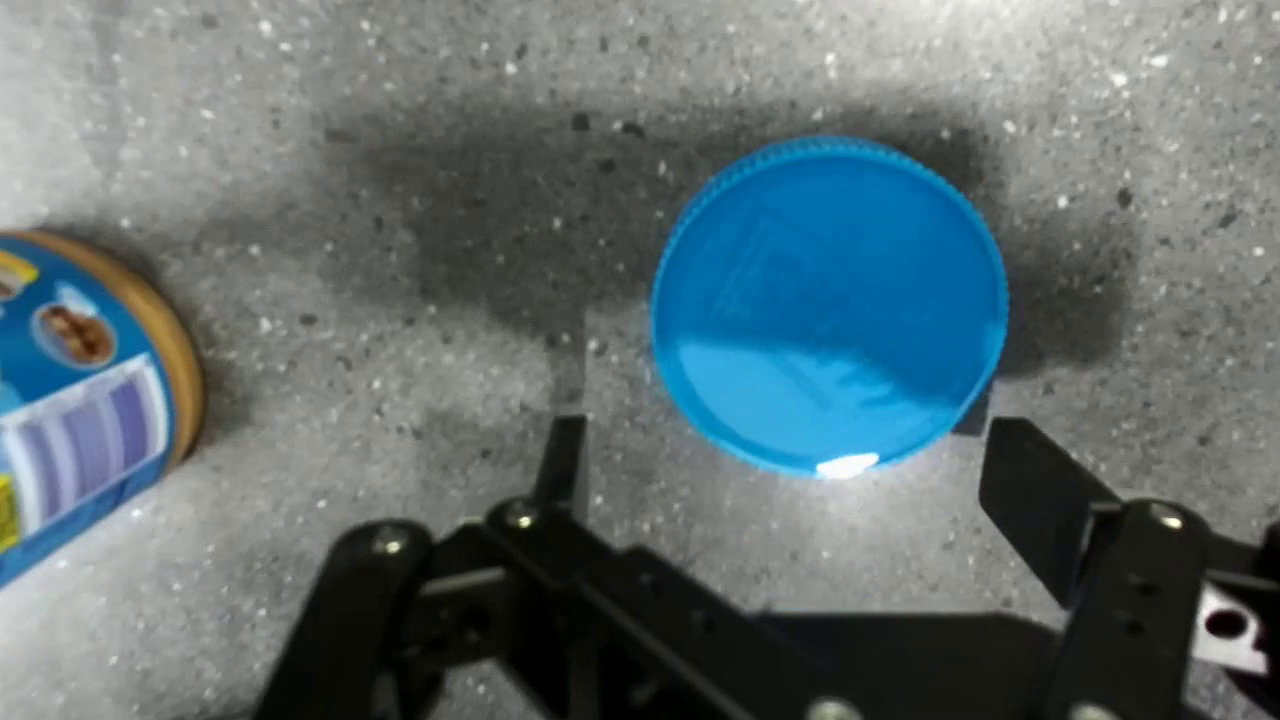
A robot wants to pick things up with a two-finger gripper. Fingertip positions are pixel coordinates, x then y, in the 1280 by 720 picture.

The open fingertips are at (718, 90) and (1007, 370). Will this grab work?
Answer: Yes

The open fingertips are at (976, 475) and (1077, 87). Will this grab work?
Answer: No

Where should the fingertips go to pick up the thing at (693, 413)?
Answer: [[627, 360], [1021, 217]]

